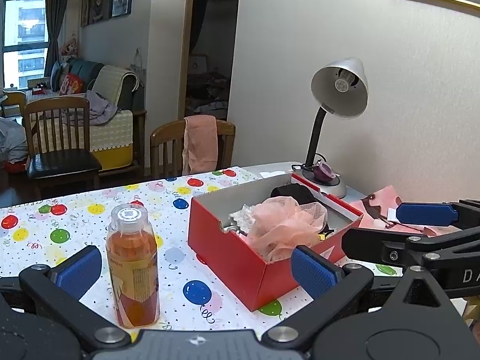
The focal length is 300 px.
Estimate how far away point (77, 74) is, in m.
3.18
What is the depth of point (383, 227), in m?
0.62
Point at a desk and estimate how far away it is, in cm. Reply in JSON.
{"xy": [15, 238], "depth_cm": 52.2}
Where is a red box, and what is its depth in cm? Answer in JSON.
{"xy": [231, 250], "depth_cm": 44.7}
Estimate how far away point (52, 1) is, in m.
3.55
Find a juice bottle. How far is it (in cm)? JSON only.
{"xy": [132, 266], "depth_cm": 33.1}
